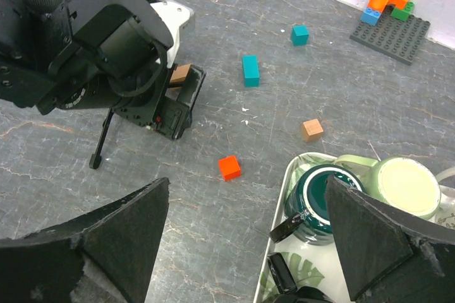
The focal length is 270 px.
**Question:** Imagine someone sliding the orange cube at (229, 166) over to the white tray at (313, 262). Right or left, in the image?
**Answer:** Right

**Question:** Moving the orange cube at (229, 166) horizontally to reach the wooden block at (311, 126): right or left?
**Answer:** Right

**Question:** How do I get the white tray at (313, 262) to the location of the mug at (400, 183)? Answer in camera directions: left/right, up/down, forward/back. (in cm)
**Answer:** Right 9.1 cm, then up 10.9 cm, then back 4.4 cm

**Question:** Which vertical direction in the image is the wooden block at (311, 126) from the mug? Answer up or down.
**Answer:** Up

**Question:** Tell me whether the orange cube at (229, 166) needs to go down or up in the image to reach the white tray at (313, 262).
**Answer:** Down

